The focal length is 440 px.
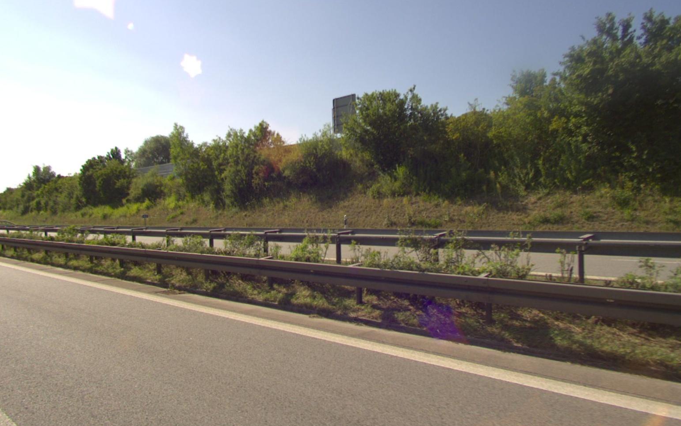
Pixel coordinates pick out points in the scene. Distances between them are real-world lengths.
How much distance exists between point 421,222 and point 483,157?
579 centimetres

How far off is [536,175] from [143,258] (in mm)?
19916

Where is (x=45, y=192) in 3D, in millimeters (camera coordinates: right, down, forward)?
(-52091, -3523, 73884)

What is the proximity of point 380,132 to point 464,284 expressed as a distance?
73.7 feet

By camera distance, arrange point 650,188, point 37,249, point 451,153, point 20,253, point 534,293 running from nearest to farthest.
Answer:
point 534,293
point 37,249
point 20,253
point 650,188
point 451,153

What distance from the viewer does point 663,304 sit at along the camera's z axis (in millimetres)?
4359

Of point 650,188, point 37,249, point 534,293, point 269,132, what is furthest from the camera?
point 269,132

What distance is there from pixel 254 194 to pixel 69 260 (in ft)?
74.0

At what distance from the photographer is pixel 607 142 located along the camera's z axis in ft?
68.6

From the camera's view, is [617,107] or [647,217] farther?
[617,107]

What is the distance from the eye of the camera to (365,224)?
2645 cm

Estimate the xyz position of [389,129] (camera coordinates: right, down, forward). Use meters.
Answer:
(2.96, -5.02, 27.59)

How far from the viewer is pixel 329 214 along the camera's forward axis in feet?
96.6

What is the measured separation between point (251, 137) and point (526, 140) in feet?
77.0

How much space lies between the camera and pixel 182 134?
146 ft

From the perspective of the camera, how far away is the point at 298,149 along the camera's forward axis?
39.7 meters

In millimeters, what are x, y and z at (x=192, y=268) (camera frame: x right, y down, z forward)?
(-3069, 1106, 8897)

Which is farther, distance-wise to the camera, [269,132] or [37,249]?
[269,132]

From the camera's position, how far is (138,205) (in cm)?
5060

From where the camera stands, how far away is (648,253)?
588cm

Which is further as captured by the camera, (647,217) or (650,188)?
(650,188)

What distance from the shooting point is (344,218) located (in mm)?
28042

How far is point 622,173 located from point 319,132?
19.4 meters
